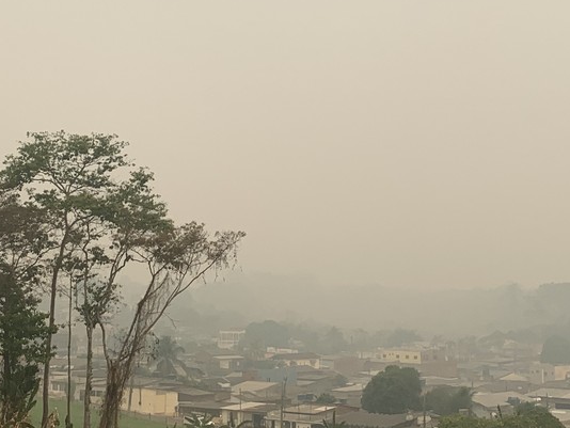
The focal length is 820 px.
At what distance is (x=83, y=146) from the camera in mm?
28272

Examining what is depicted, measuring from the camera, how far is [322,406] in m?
78.5

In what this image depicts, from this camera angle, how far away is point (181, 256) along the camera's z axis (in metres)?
28.5

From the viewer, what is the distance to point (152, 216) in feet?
93.5

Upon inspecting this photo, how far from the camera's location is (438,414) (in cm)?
7628

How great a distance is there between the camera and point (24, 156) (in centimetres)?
2815

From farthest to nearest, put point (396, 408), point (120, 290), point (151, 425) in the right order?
point (396, 408) → point (151, 425) → point (120, 290)

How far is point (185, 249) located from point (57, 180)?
4.89m

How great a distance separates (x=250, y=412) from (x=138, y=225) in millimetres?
46391

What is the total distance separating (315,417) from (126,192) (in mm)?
44412

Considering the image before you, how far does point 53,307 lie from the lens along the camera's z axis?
29.3 metres

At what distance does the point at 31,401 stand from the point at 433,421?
48938 millimetres

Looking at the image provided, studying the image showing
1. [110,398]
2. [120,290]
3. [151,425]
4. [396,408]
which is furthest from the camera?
[396,408]

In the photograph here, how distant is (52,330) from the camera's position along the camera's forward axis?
2646cm

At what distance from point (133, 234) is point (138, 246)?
428 millimetres

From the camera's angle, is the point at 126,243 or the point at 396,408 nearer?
the point at 126,243

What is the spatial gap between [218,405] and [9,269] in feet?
170

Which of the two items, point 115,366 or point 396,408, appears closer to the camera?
point 115,366

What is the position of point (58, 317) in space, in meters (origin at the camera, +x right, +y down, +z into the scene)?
(-11.87, 5.41, 44.51)

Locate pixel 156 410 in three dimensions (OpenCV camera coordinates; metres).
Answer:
(-11.88, 18.26, 78.66)

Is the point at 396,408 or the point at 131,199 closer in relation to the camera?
the point at 131,199

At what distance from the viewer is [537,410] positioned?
46.5m

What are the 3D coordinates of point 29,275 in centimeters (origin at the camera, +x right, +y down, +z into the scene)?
(-867, 209, 2885)
